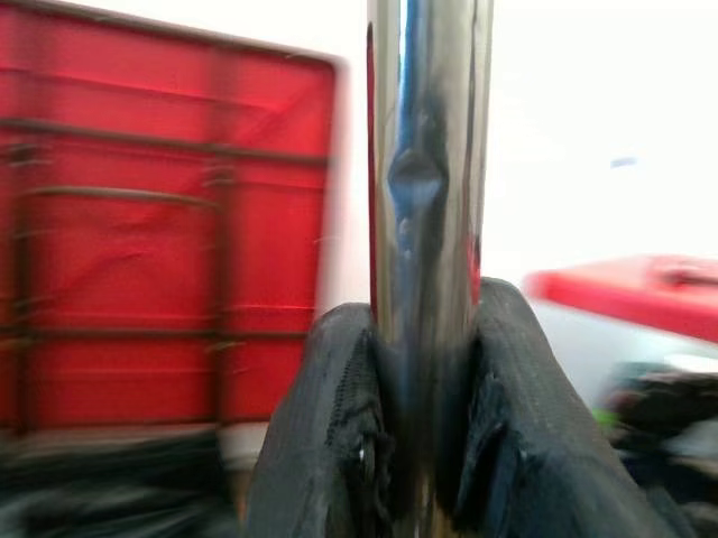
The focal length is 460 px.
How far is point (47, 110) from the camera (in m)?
0.876
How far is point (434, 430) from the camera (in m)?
0.070
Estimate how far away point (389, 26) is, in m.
0.061
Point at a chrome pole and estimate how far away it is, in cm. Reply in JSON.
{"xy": [430, 47], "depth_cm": 6.1}
